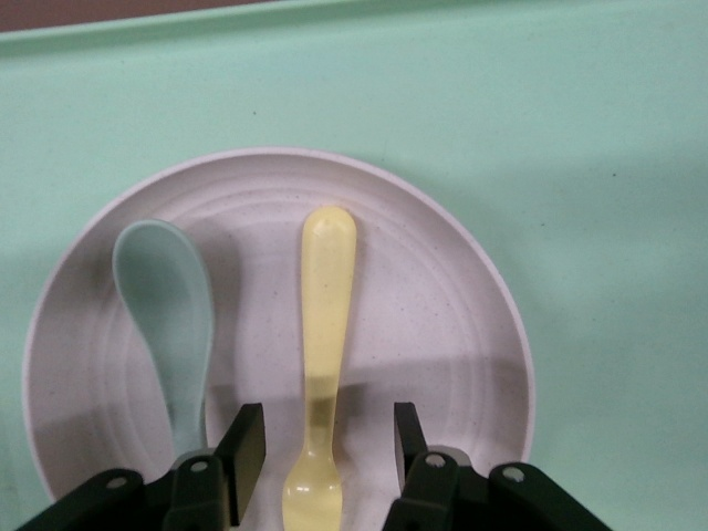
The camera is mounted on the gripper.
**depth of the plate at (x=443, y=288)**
It's roughly 182 millimetres from the lens.

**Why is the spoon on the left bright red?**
The spoon on the left isn't red; it is a pale grey-green.

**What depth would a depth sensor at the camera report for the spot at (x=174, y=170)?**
Estimated at 155 millimetres.

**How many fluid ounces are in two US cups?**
16 fluid ounces

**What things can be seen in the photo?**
There is a round plate holding a spoon and a yellow utensil, with the black gripper fingers at the bottom edge.

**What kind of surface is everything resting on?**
Everything rests on a smooth, pale green surface that looks like a tray with a raised edge.

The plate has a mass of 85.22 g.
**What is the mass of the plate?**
The plate has a mass of 85.22 g.

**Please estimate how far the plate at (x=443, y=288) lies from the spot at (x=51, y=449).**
I get 175 millimetres.

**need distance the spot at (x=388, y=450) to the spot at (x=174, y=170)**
About 146 millimetres, straight-line.

